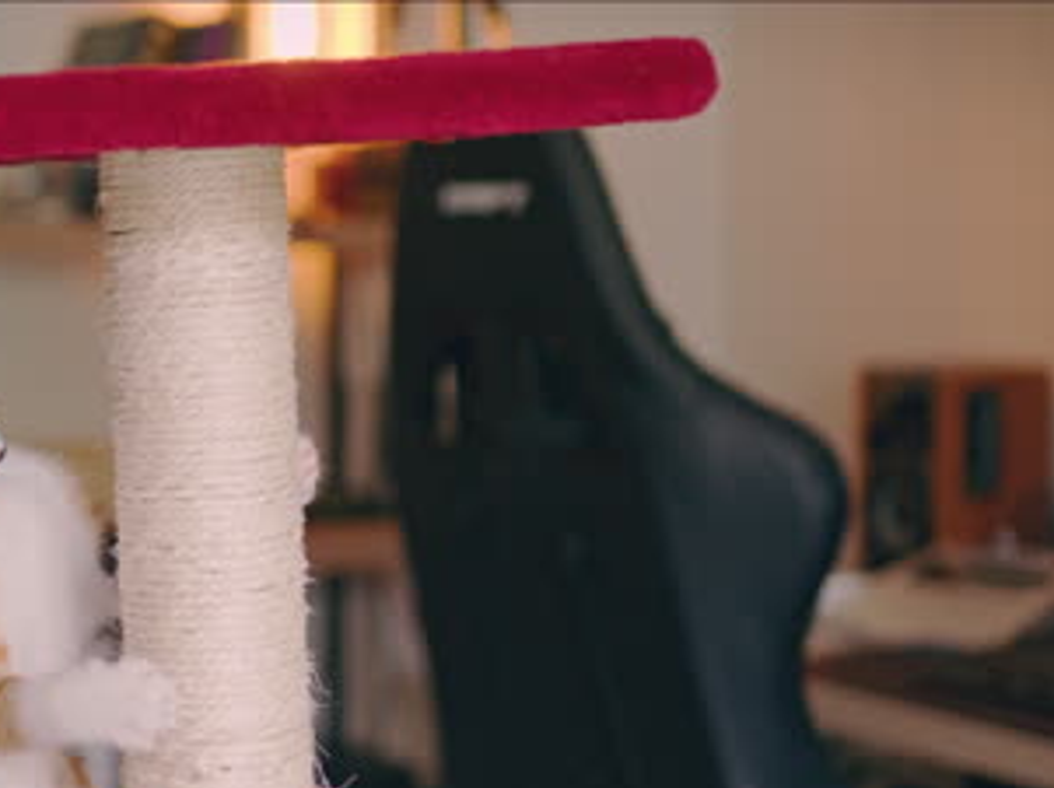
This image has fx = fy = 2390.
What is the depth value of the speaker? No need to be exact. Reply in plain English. 2.08 m from the camera.
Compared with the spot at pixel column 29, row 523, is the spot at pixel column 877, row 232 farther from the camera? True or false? true
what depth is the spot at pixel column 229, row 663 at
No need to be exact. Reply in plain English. It's about 0.86 m away.
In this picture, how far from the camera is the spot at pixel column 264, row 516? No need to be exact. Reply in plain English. The camera is 0.87 m from the spot at pixel column 264, row 516.
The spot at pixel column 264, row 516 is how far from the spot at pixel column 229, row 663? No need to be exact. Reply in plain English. Around 0.05 m.
